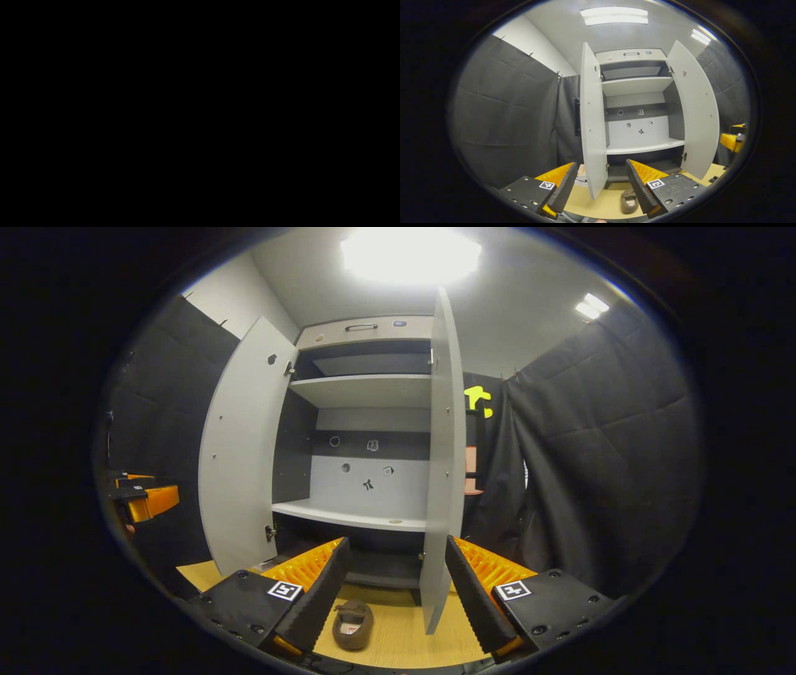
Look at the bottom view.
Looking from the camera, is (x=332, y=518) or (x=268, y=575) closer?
(x=268, y=575)

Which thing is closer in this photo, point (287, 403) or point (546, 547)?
point (287, 403)

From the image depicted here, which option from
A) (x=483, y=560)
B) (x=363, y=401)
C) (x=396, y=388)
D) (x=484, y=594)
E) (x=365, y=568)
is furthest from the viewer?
(x=363, y=401)

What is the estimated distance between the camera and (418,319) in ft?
1.811

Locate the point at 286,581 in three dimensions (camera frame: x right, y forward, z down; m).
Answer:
(-0.060, 0.073, 0.077)

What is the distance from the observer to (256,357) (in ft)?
1.181

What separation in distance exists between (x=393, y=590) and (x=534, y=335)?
1.827 metres

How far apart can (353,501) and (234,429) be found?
0.549 metres

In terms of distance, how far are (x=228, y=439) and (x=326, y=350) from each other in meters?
0.494

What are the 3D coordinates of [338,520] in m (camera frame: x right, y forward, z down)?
(-0.154, 0.469, 0.190)

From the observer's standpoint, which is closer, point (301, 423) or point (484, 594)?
point (484, 594)

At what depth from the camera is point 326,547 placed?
0.124m

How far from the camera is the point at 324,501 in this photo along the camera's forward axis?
0.775 meters

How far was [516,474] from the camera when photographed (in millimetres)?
1074

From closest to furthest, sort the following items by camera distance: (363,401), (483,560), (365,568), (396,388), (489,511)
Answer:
(483,560)
(365,568)
(396,388)
(363,401)
(489,511)

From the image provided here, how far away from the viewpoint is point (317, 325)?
0.584 meters

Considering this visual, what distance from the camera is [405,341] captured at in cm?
55.4

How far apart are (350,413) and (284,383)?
34.8cm

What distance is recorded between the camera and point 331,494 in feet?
2.557

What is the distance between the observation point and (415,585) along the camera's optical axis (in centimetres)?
41.4

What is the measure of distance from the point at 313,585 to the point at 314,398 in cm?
78.0

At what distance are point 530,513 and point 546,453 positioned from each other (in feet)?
1.301

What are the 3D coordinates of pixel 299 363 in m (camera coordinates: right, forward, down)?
(-0.360, 0.578, -0.378)
